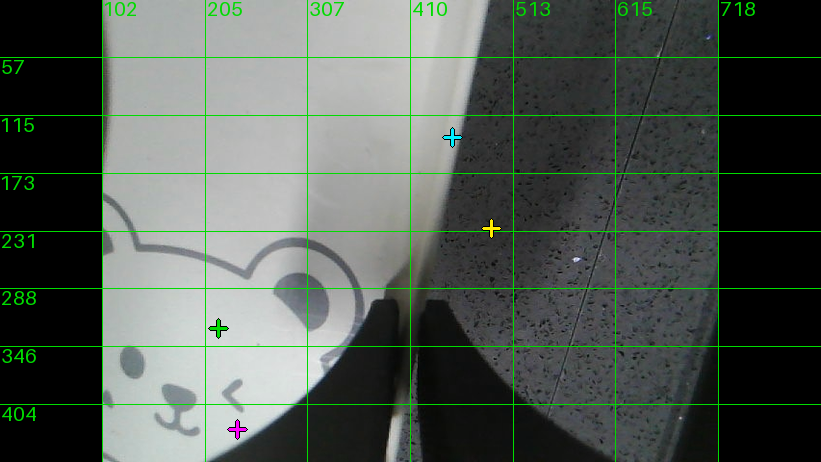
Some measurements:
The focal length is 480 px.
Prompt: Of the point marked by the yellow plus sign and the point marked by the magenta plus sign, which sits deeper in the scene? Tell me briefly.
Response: Farther: the point marked by the yellow plus sign

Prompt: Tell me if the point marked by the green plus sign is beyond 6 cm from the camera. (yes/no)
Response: yes

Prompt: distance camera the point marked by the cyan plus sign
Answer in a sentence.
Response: The point marked by the cyan plus sign sits about 13 cm away.

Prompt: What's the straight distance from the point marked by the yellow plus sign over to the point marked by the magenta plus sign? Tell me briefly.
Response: Roughly 15 cm.

